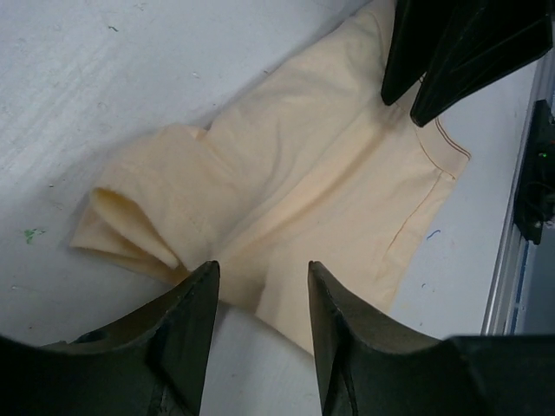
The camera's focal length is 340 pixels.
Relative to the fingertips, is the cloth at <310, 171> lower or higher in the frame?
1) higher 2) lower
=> 1)
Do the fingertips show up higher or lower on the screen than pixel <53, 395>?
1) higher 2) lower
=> 1)
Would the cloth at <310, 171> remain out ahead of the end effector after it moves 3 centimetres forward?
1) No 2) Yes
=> 2)
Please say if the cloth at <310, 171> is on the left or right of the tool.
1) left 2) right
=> 2)
